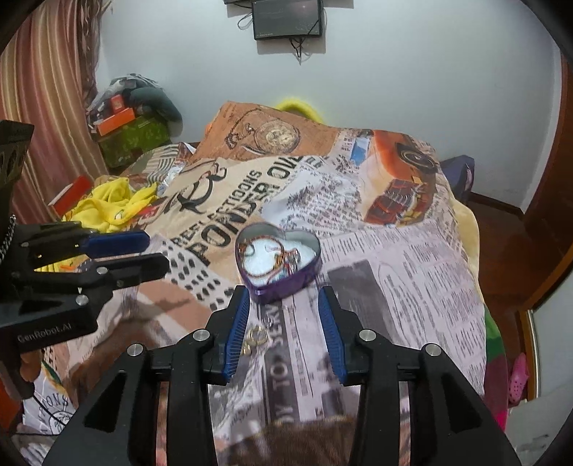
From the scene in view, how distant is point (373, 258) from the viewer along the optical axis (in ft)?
0.880

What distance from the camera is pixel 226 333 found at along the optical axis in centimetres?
7.8

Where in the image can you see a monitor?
(286, 17)

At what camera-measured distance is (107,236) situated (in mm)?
126

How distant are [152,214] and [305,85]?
124.5 cm

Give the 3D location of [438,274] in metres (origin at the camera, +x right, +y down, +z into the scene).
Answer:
(0.198, 0.052, 0.239)

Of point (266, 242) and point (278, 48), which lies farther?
point (278, 48)

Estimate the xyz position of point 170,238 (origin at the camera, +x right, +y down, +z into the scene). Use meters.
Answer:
(-0.157, 0.007, 0.274)

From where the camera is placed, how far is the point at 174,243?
269mm

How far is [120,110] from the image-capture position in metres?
1.016

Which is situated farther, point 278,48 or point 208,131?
point 278,48

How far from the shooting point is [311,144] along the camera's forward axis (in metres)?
0.589

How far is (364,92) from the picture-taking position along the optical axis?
110.0 cm

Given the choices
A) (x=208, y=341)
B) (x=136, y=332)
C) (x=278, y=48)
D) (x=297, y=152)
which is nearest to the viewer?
(x=208, y=341)

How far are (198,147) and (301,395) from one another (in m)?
0.687

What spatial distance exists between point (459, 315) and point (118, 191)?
0.838 metres

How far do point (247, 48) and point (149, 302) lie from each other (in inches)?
58.75

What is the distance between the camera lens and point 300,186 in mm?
358
